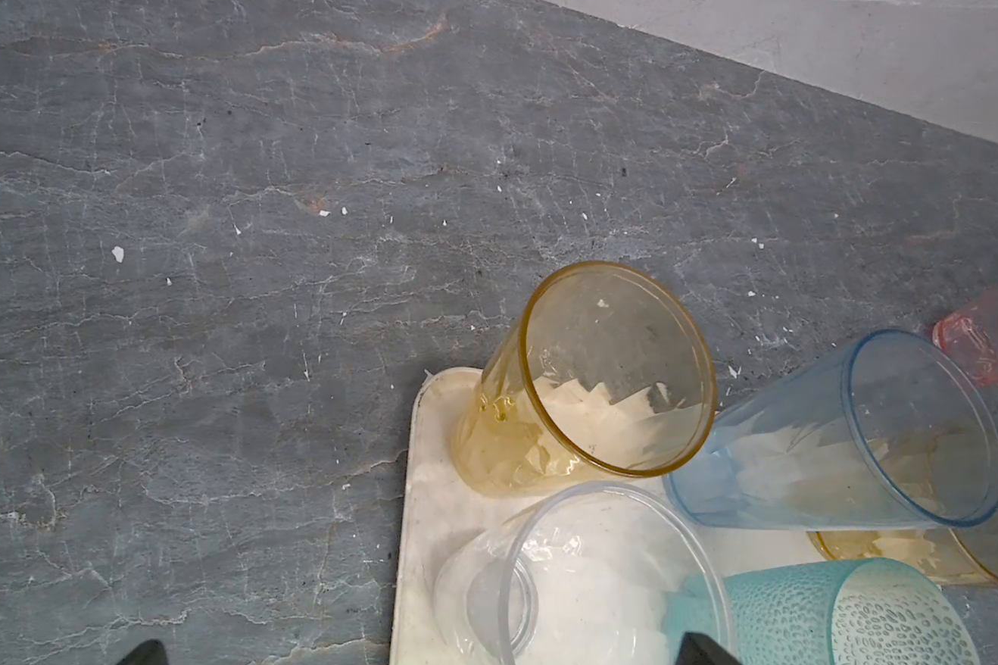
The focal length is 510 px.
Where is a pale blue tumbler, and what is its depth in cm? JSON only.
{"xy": [831, 473], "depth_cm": 22.8}
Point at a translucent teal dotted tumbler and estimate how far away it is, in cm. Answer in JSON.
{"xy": [852, 635], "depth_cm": 21.0}
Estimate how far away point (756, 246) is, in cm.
44.2
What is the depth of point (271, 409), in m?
0.30
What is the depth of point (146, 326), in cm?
30.3
